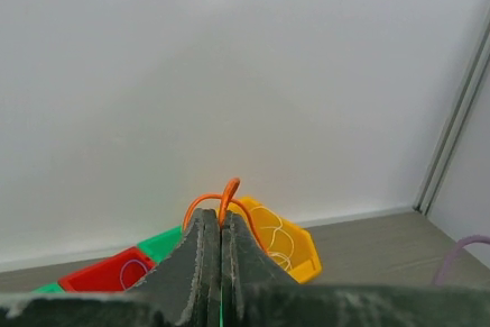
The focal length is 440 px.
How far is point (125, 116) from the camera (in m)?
0.66
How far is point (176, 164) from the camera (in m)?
0.73
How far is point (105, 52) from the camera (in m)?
0.60
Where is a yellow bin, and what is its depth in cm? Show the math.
Pixel: (289, 243)
Opposite edges: (243, 198), (318, 274)
Size in pixels = √((318 - 243)² + (274 - 198)²) = 107 px
Real size ≈ 18.1 cm
Depth = focal length · real size / size in pixels = 440 · 18.1 / 107 = 74.4 cm
